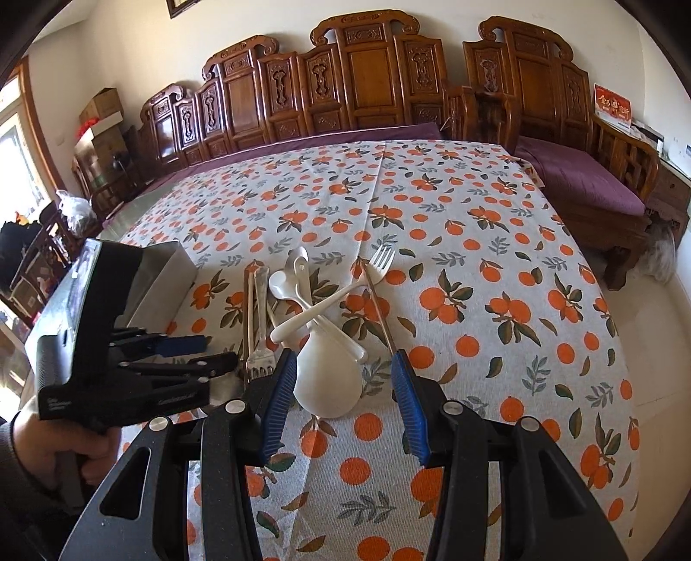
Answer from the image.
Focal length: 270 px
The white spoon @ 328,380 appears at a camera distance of 18.4 centimeters.
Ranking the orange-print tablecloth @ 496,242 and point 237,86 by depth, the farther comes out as point 237,86.
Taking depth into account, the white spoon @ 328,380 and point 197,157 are 177.0 centimeters apart.
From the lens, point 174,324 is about 28.0 centimeters away.
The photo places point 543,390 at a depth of 15.9 centimeters.
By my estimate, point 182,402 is 13.2 centimeters from the camera.
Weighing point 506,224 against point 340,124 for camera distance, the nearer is point 506,224.
